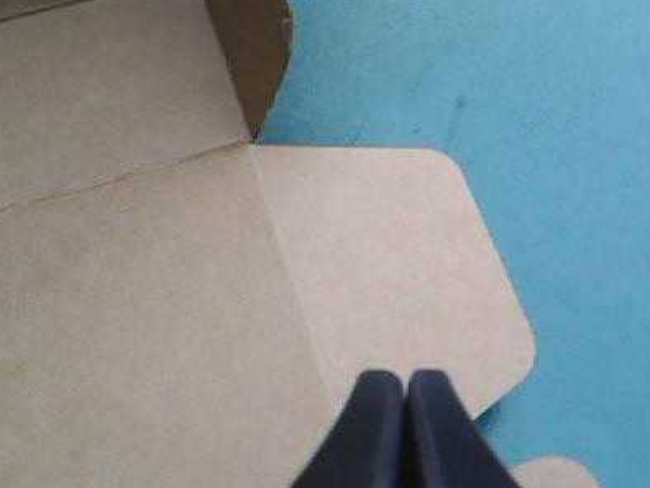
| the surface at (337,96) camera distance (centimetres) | 49 |
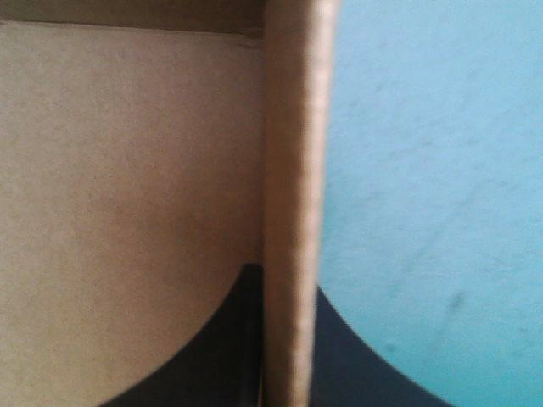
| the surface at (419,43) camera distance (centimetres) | 19 |
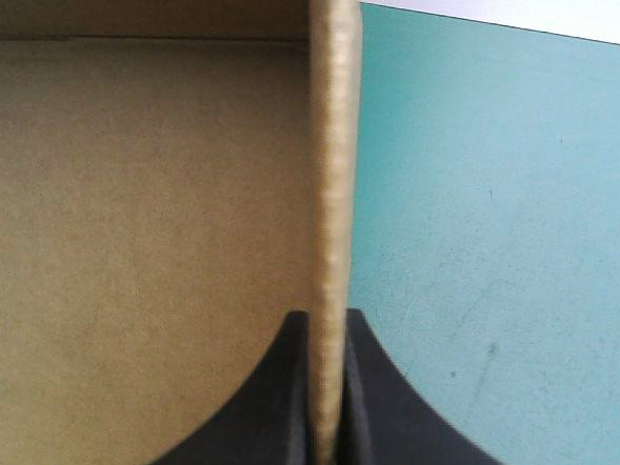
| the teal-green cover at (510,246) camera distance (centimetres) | 46 |
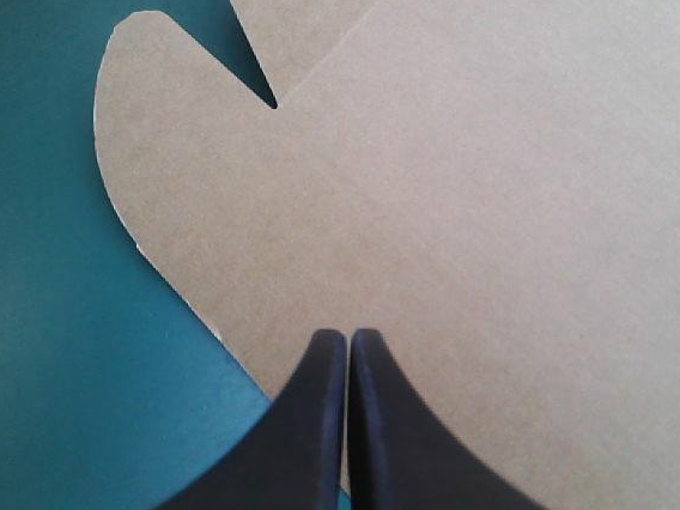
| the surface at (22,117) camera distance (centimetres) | 32 |
